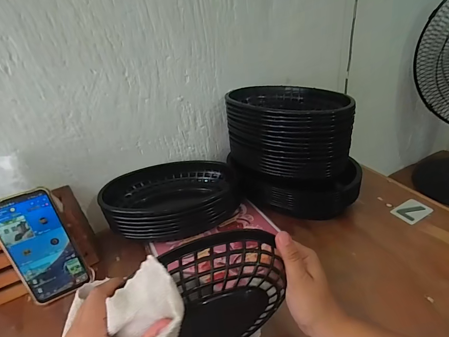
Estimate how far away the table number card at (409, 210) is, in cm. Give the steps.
Opposite edges: (390, 211), (433, 210)
Actual size ≈ 7.7 cm
Size in the image = √((433 - 390)² + (211 - 210)²) = 43 px
Focal length ≈ 290 px
Distance = focal length · actual size / size in the image = 290 · 7.7 / 43 = 51.9 cm
